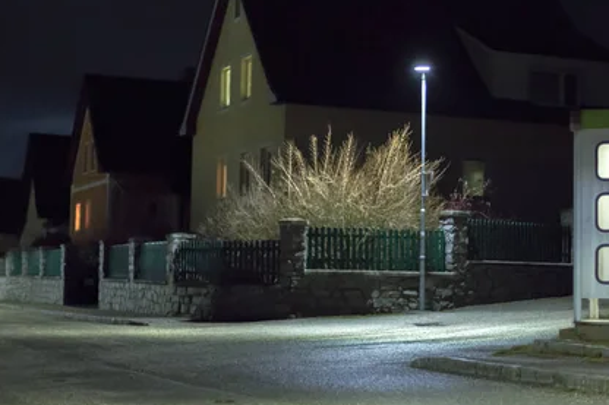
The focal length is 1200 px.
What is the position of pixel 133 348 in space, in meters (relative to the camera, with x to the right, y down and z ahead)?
(-2.80, 2.40, 19.79)

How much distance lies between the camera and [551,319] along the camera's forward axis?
21.8 meters

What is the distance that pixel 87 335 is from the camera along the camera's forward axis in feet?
77.2

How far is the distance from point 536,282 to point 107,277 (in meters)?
13.8

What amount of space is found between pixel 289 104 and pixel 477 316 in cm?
1329

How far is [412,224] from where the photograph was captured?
30.2 metres

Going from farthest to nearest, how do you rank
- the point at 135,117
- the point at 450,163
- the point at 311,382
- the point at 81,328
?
the point at 135,117, the point at 450,163, the point at 81,328, the point at 311,382

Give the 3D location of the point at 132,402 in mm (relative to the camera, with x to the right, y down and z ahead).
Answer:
(-1742, 2031, 12230)

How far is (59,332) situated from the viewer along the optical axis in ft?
80.5

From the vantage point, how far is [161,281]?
31.0 metres

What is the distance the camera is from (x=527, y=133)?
38.5 metres

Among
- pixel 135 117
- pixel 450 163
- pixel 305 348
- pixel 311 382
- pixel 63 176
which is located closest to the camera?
pixel 311 382

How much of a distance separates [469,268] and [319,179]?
509 centimetres

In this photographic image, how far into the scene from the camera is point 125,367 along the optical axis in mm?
16296

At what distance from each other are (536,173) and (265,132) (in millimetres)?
8932

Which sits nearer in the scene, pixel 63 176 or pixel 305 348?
pixel 305 348

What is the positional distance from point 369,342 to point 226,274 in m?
9.08

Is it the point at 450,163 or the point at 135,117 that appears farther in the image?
the point at 135,117

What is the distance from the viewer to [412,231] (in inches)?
1101

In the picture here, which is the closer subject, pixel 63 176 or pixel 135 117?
pixel 135 117

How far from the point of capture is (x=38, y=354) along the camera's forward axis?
18581mm

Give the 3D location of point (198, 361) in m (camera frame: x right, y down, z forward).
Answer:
(-1.50, 2.26, 17.06)

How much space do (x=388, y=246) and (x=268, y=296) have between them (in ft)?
10.1
